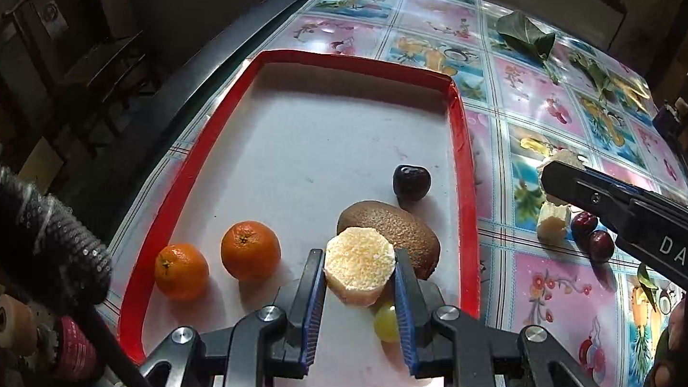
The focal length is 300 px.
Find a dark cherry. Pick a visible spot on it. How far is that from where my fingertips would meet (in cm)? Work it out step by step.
Where the fingertips would meet: pixel (358, 258), depth ~ 13.1 cm
Dark cherry: pixel (411, 182), depth ~ 20.4 cm
Ahead = object depth - fingertip depth = 20.4 - 13.1 = 7.3 cm
Right of the fingertips ~ 3.7 cm
Down from the fingertips ~ -3.4 cm
Total distance = sqrt(ahead**2 + right**2 + down**2) = sqrt(7.3**2 + 3.7**2 + (-3.4)**2) = 8.9 cm
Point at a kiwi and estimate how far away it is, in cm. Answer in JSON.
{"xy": [395, 229], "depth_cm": 15.8}
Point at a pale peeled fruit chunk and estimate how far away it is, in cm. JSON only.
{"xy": [360, 265], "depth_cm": 10.7}
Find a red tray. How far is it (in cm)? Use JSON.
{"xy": [467, 164], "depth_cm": 21.0}
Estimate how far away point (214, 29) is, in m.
1.362
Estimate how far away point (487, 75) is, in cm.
33.5
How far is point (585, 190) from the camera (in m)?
0.114
